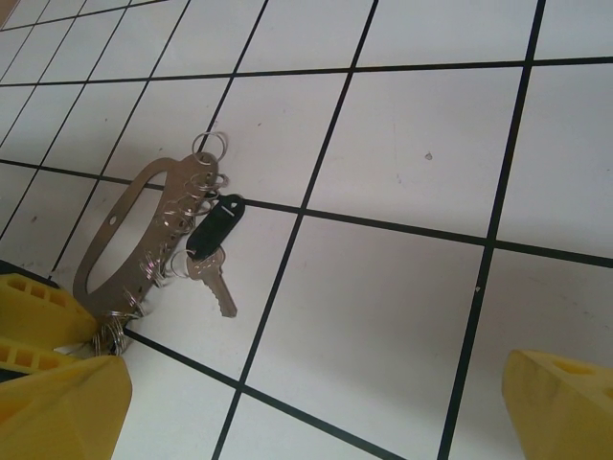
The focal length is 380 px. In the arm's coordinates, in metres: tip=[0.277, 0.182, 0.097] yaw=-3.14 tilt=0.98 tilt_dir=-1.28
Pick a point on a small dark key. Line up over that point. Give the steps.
Small dark key: at (226, 213)
Spot straight below the gripper: (393, 392)
Gap right in the image ~ -0.092 m
Gap up in the image ~ 0.107 m
Image right, in the arm's axes = (cos(yaw), sin(yaw)) = (cos(-3.14), sin(-3.14)) = (-1.000, -0.002)
Image up, in the arm's axes = (-sin(yaw), cos(yaw)) = (0.002, -1.000)
Move = gap right * image right + gap up * image up = -0.092 * (-1.000, -0.002) + 0.107 * (0.002, -1.000) = (0.092, -0.107) m
New position = tip + move = (0.277, 0.182) + (0.092, -0.107) = (0.369, 0.075) m
Length of the move = sqrt(0.092**2 + (-0.107)**2) = 0.141 m
Lined up before the move (within 0.02 m)? 0.141 >= 0.02, so no
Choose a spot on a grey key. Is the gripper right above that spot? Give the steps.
Grey key: at (205, 270)
Spot straight below the gripper: (393, 392)
Gap right in the image ~ -0.107 m
Gap up in the image ~ 0.072 m
Image right, in the arm's axes = (cos(yaw), sin(yaw)) = (cos(-3.14), sin(-3.14)) = (-1.000, -0.002)
Image up, in the arm's axes = (-sin(yaw), cos(yaw)) = (0.002, -1.000)
Move = gap right * image right + gap up * image up = -0.107 * (-1.000, -0.002) + 0.072 * (0.002, -1.000) = (0.107, -0.072) m
New position = tip + move = (0.277, 0.182) + (0.107, -0.072) = (0.384, 0.110) m
Length of the move = sqrt(0.107**2 + (-0.072)**2) = 0.129 m
Lined up (within 0.02 m)? 0.129 >= 0.02, so no
